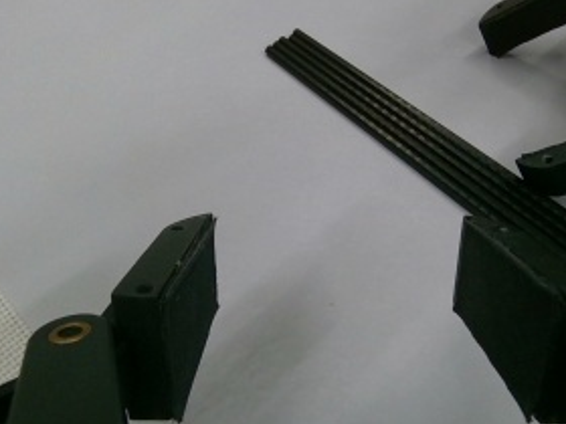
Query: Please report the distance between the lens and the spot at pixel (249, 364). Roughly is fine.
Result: 5in
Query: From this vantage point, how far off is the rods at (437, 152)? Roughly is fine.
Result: 7in
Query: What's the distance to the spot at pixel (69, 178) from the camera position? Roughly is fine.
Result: 6in
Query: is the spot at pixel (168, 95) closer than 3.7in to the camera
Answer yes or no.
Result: no
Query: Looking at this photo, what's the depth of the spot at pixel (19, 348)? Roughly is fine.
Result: 5in
